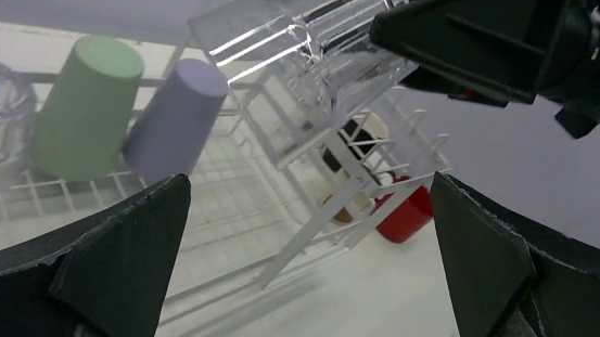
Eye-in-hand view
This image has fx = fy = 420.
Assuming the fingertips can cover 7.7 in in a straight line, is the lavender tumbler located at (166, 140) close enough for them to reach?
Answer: No
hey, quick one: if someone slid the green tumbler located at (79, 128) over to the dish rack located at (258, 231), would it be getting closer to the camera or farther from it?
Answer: Farther
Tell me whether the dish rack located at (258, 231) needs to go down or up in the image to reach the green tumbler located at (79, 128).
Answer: Up
